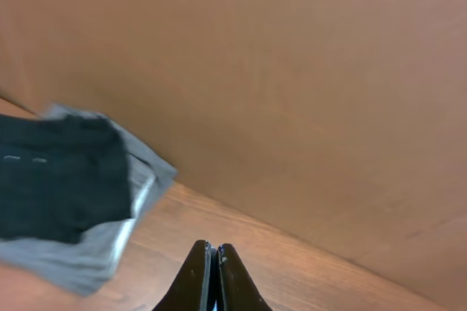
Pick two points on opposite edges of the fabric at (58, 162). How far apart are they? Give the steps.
True size ≈ 19.1 cm
Edges: (57, 240), (59, 119)
Apparent size = sqrt((59 - 57)^2 + (240 - 119)^2) = 121 px
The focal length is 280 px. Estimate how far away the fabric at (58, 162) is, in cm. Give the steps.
Distance = focal length * true size / apparent size = 280 * 19.1 / 121 = 44.2 cm
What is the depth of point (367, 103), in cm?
36.3
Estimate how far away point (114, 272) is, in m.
0.475
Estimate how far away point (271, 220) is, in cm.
62.9
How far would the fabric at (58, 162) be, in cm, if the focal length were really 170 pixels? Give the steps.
Distance = focal length * true size / apparent size = 170 * 19.1 / 121 = 26.8 cm
